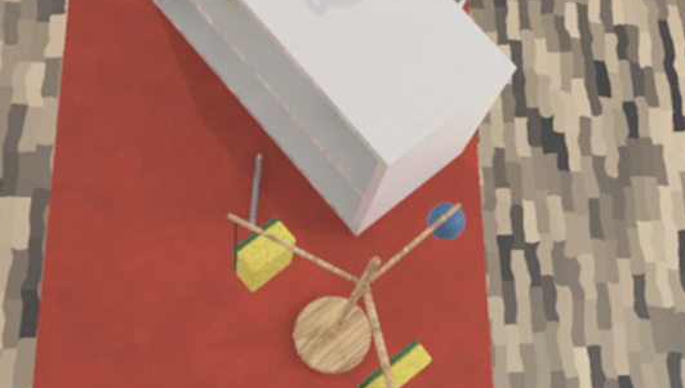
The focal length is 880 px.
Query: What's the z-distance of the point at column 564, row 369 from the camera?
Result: From the lens, the point at column 564, row 369 is about 2.15 metres away.
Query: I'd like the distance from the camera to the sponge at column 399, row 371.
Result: The distance from the camera to the sponge at column 399, row 371 is 0.88 metres.
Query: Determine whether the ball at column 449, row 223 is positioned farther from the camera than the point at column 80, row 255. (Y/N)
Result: N
